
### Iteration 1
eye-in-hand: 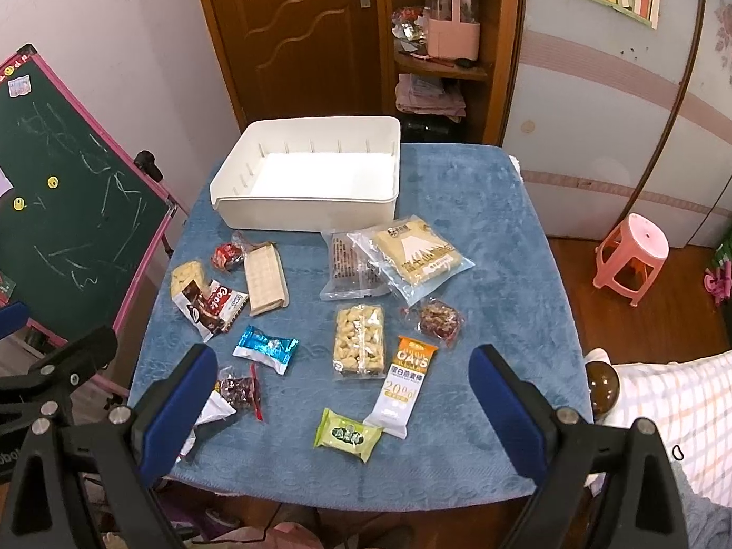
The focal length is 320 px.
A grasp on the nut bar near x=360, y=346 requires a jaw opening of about 6.0cm.

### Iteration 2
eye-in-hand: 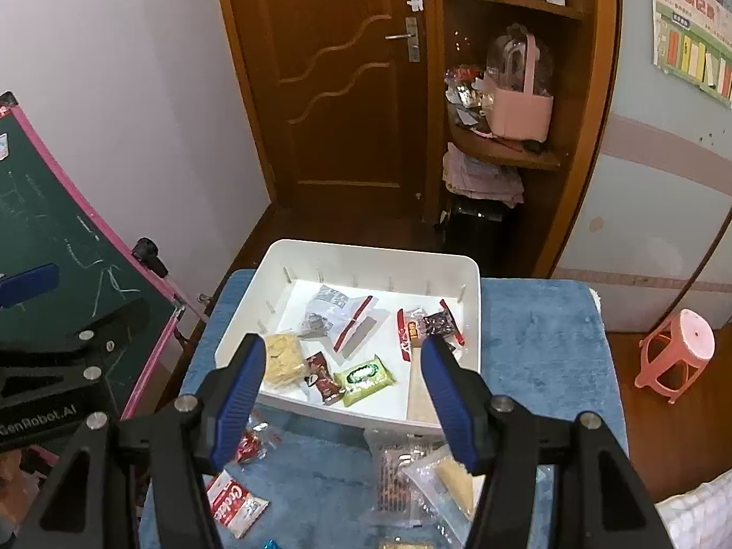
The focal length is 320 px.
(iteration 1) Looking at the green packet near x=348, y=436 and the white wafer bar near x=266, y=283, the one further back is the white wafer bar.
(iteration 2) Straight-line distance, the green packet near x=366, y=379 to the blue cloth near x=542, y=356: 26.2cm.
